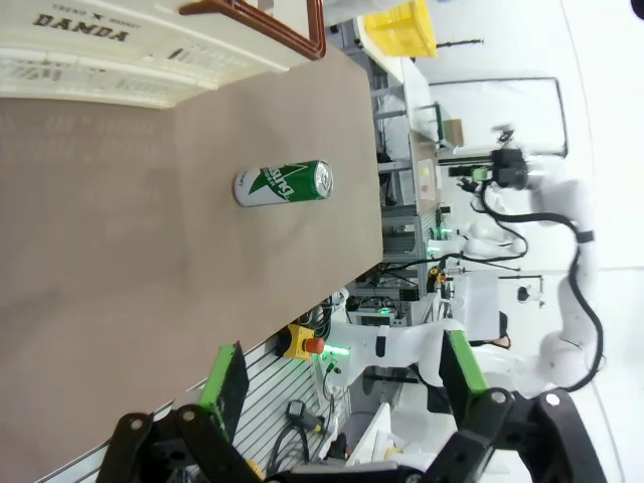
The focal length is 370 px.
Please tell me the depth of the spot at column 391, row 73 as seen from the camera.
[A] 15.8 inches
[B] 52.3 inches
[C] 28.7 inches
=> B
Could you estimate how much farther the spot at column 329, row 349 is from the camera than the spot at column 280, row 18?
[A] 74.3 inches
[B] 44.8 inches
[C] 123.3 inches
[D] 27.0 inches
=> D
Let me know the depth of the spot at column 337, row 447.
[A] 20.8 inches
[B] 43.3 inches
[C] 90.3 inches
=> B
